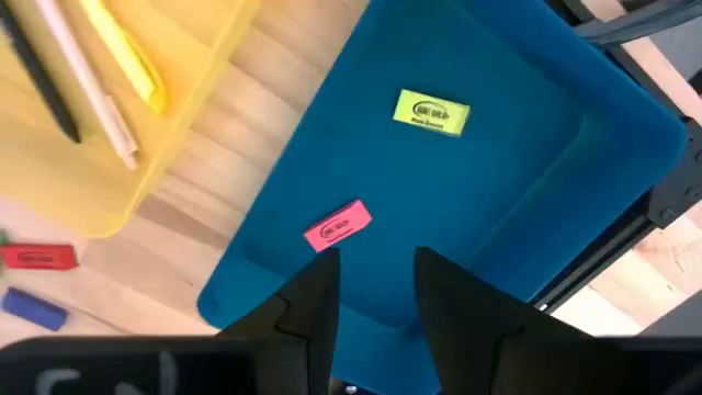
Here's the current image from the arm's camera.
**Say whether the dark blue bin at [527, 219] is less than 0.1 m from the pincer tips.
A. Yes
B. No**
B.

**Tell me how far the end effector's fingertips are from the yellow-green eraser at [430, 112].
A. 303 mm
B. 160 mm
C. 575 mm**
B.

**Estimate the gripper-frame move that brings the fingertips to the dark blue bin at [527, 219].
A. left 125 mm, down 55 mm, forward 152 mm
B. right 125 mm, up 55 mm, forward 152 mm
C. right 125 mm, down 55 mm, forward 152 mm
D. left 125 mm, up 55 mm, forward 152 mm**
C.

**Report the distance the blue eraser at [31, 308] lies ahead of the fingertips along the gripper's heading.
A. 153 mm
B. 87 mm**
A.

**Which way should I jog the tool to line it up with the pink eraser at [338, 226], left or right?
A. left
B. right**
A.

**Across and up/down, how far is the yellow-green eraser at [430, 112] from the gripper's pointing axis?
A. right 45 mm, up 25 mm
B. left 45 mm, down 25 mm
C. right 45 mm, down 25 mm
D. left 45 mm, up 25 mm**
A.

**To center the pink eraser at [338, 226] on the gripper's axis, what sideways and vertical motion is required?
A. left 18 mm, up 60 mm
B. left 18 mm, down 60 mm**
B.

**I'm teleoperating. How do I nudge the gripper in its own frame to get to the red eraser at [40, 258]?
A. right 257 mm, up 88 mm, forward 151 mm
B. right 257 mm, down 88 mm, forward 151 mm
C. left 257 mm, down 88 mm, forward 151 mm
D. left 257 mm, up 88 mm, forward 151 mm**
C.

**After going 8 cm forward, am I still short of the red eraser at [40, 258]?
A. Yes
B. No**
A.

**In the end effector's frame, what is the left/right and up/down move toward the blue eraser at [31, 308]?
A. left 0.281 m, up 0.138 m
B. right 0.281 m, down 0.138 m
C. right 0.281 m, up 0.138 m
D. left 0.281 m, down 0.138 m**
D.

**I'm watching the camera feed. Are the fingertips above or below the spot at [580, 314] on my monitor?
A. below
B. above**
B.

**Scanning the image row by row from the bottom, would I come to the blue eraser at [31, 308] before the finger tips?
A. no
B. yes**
B.

